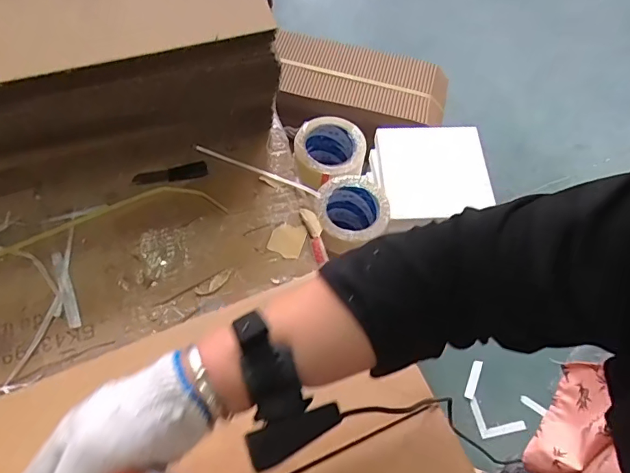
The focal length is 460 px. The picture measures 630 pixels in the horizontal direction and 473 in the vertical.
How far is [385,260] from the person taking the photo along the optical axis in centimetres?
31.8

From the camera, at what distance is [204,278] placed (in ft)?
1.89

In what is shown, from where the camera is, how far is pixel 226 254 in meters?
0.59

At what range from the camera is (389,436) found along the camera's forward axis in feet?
1.48

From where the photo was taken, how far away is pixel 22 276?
570 millimetres

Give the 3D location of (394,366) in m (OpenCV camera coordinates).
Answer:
(0.062, 0.101, 0.359)

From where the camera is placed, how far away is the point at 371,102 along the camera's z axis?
1044mm

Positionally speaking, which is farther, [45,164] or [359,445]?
[45,164]

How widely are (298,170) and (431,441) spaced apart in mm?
406

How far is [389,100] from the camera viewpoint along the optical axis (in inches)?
40.33

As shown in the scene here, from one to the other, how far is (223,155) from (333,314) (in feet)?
1.33

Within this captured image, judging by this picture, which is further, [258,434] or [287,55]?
[287,55]

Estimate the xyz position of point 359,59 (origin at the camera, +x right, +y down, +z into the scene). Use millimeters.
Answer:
(93, -370, 969)

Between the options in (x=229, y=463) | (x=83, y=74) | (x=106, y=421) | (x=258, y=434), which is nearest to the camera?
(x=106, y=421)

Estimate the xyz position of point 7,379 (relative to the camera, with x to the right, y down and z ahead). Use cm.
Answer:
(-33.9, 15.8, 51.0)

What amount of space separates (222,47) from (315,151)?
319 millimetres

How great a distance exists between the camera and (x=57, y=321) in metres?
0.54

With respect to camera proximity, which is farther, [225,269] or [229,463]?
[225,269]

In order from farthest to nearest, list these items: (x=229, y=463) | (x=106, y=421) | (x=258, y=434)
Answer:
(x=229, y=463) → (x=258, y=434) → (x=106, y=421)

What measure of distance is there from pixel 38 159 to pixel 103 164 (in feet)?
0.25

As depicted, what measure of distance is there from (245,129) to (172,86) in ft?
0.43

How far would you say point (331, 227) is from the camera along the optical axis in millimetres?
651

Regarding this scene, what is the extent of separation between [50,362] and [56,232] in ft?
0.54
